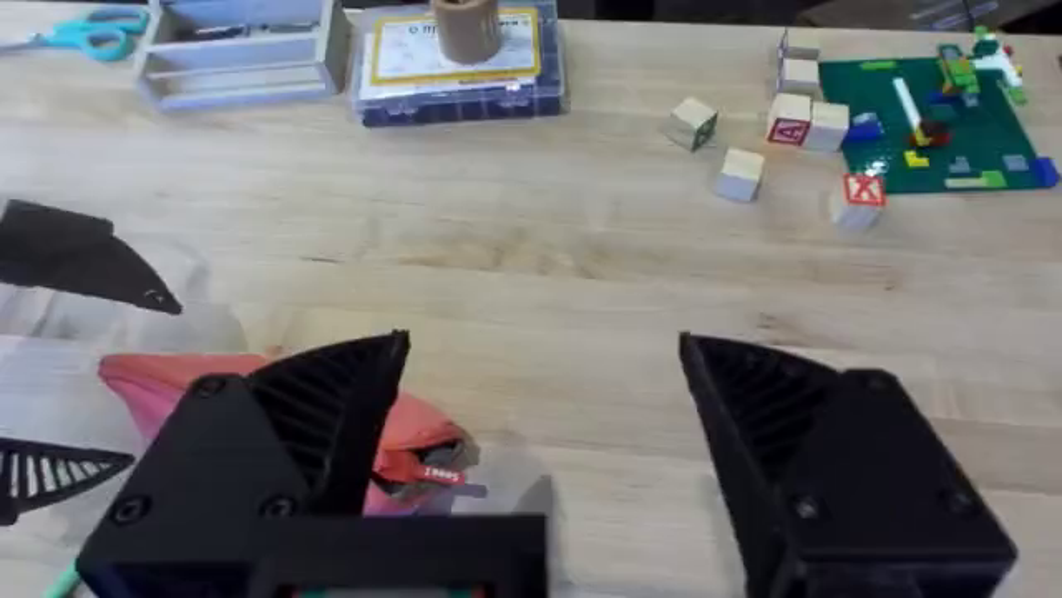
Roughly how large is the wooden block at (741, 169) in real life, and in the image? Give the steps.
Physical size ≈ 4.0 cm
Opposite edges: (731, 199), (747, 152)
Size in the image = √((747 − 731)² + (199 − 152)²) = 50 px
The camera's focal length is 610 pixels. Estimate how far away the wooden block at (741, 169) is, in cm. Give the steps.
Depth = focal length × physical size ÷ size in the image = 610 × 4.0 ÷ 50 = 48.8 cm
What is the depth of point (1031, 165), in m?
0.520
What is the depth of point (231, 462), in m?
0.118
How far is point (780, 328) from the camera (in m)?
0.464
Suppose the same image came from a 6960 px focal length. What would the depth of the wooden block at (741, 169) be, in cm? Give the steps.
Depth = focal length × physical size ÷ size in the image = 6960 × 4.0 ÷ 50 = 556.8 cm
